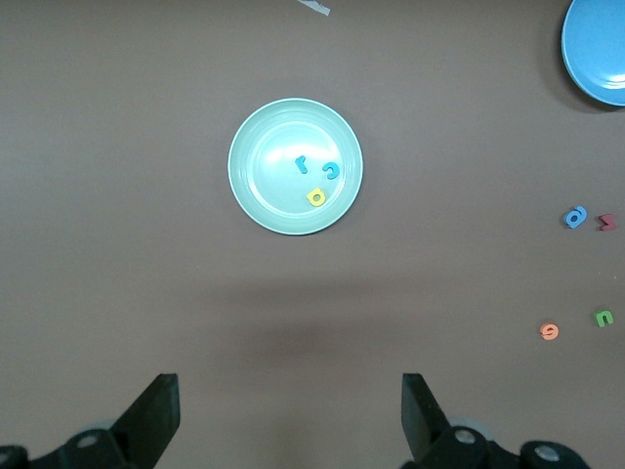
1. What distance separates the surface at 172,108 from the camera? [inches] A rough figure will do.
22
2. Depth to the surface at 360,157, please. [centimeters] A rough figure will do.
55
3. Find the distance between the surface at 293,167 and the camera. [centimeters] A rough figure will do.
57
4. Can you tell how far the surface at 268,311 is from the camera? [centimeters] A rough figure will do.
61
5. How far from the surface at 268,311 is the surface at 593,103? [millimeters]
590
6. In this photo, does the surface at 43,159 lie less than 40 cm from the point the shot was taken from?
No
